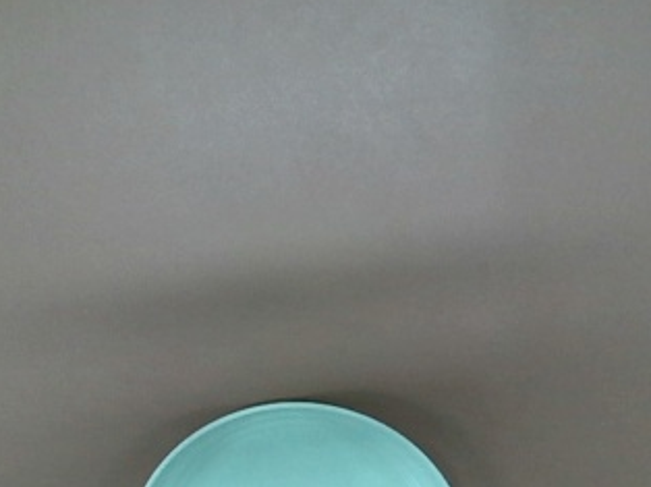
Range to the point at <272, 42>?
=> 437 mm
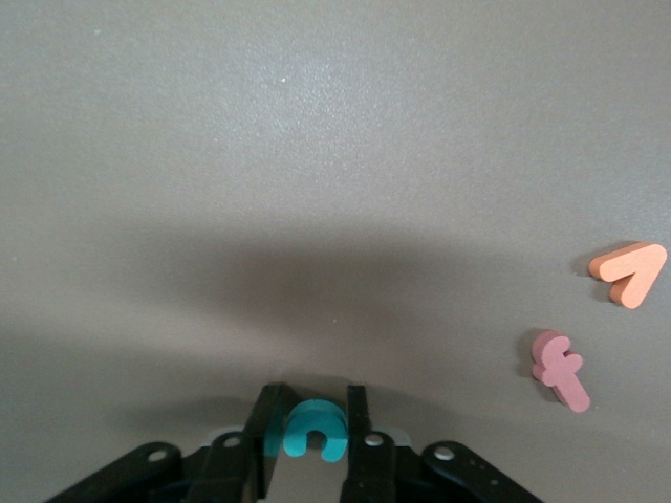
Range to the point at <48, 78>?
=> 136 mm
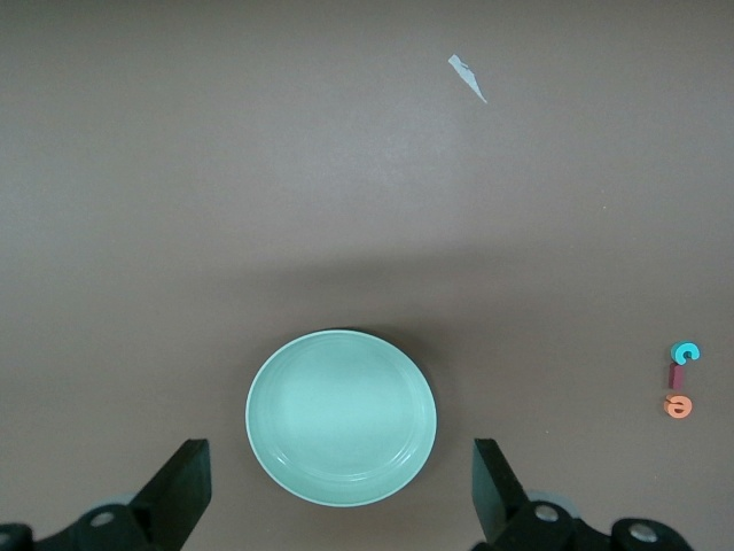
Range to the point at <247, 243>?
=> 447 mm
